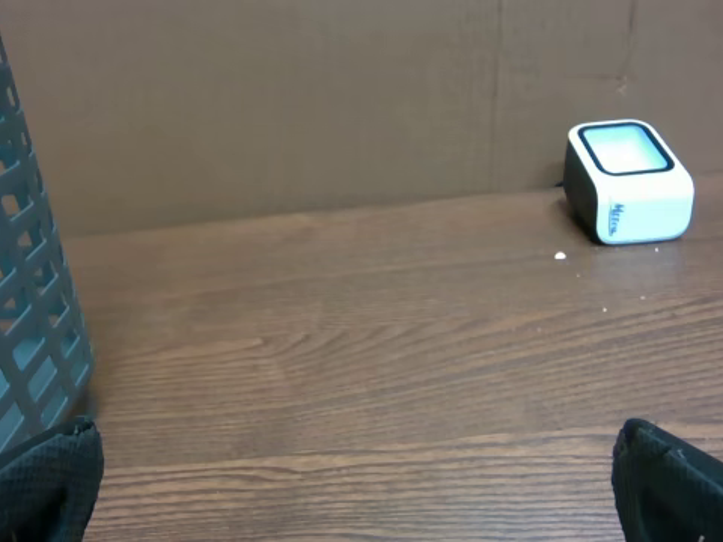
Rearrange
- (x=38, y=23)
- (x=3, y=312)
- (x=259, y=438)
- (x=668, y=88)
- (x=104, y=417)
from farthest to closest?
(x=668, y=88)
(x=38, y=23)
(x=104, y=417)
(x=259, y=438)
(x=3, y=312)

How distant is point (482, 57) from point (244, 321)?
390 mm

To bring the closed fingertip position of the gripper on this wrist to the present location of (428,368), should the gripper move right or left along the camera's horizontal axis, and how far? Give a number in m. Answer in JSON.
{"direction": "right", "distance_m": 0.052}

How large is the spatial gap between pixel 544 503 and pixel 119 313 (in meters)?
0.39

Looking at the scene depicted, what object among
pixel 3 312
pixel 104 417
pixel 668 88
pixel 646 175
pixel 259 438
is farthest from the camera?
pixel 668 88

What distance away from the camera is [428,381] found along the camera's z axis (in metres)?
0.34

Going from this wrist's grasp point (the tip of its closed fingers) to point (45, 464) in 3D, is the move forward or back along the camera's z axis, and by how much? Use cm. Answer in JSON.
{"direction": "back", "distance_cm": 1.8}

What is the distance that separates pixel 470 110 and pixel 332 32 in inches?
7.16

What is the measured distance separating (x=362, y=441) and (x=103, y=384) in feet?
0.70

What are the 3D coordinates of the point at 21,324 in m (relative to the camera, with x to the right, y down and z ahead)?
(-0.179, 0.028, 0.251)

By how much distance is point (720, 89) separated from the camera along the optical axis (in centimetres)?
57.1

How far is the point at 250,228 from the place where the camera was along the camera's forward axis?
0.60 m

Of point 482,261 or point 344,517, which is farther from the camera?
point 482,261

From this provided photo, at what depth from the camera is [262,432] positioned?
0.32 metres

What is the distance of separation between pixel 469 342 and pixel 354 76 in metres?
0.34

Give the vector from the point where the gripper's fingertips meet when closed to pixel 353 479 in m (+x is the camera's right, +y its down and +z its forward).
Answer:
(-0.002, 0.087, 0.187)

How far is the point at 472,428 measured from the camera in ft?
1.00

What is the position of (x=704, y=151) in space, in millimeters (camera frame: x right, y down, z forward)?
(422, -148, 607)

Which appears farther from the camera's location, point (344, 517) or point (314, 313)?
point (314, 313)

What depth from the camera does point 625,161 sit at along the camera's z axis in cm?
48.2

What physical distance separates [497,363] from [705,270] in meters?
0.23

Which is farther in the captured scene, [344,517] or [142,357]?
[142,357]

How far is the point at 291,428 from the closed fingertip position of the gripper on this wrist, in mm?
238

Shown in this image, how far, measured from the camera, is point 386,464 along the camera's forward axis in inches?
11.35

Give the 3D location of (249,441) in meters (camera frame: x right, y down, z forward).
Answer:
(-0.072, 0.110, 0.312)

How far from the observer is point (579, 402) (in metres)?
0.32

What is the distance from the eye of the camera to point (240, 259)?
531 mm
